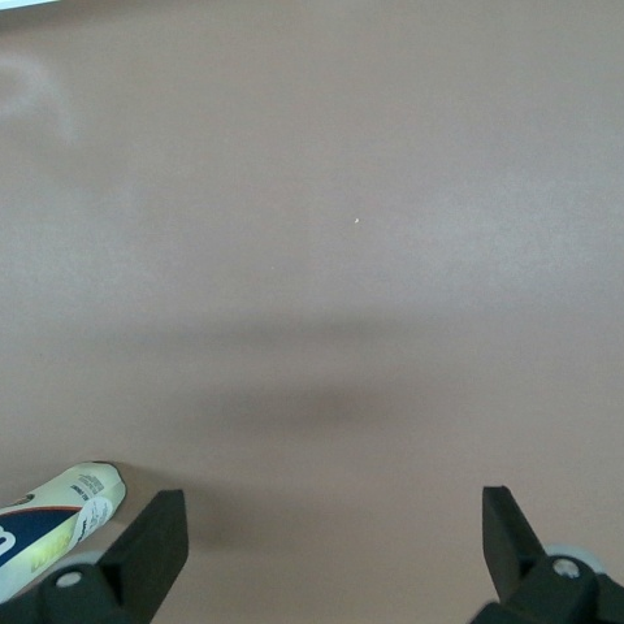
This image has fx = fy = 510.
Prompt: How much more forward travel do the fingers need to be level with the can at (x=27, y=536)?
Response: approx. 25.7 centimeters

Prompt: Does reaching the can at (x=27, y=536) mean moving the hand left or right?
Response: left

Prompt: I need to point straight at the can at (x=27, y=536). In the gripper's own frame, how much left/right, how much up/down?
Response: 28.5 centimeters to the left, 16.5 centimeters down

